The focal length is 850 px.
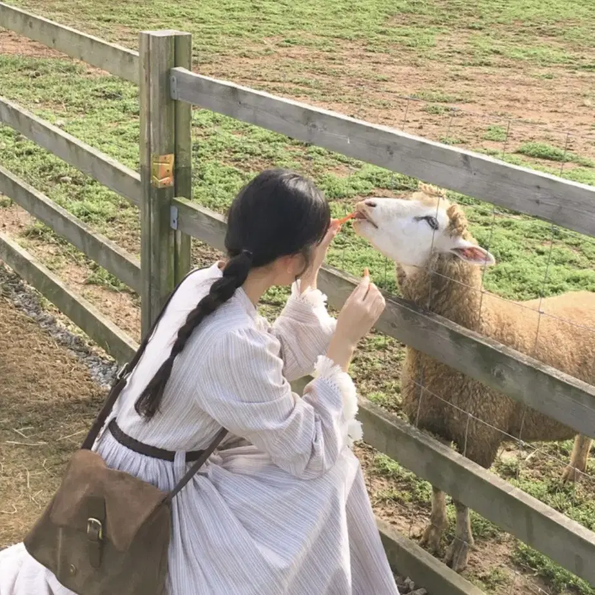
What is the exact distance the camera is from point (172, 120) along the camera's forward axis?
12.1ft

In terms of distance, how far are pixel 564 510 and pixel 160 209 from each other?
2277 mm

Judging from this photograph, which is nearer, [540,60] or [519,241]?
[519,241]

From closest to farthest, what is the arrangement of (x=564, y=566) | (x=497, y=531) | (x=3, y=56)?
1. (x=564, y=566)
2. (x=497, y=531)
3. (x=3, y=56)

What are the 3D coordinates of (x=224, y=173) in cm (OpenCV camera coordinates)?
(-63, -107, 738)

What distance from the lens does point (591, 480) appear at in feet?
13.6

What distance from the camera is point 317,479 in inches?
92.9

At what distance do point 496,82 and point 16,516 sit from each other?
397 inches

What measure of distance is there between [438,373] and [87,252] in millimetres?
2183

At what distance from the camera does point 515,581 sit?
3.44 m

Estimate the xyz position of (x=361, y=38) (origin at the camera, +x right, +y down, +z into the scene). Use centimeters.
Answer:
(108, -439, 1448)

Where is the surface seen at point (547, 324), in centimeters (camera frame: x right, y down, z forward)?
(107, 12, 367)

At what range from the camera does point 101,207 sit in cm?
677

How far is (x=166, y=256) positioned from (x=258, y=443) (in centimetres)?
183

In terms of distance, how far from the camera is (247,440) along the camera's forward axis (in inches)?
100

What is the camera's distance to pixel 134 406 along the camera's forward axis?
7.68ft

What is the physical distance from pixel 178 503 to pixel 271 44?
12.1 meters

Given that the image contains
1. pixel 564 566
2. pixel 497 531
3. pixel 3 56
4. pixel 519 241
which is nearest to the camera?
pixel 564 566

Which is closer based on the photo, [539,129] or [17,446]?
[17,446]

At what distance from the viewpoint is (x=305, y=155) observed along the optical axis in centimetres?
780

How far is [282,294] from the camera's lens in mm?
5504

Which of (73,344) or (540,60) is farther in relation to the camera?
(540,60)

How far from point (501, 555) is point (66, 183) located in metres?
4.95
